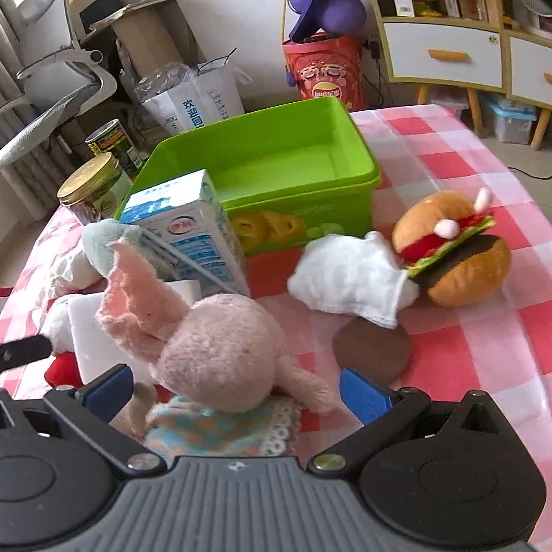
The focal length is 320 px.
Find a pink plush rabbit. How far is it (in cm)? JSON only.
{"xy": [220, 353], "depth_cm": 14.7}
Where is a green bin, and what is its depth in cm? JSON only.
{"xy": [296, 175], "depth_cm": 34.6}
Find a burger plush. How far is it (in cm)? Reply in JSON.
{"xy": [458, 263], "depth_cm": 15.0}
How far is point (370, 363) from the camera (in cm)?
18.5
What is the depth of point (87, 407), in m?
0.09
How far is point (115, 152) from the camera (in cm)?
36.4
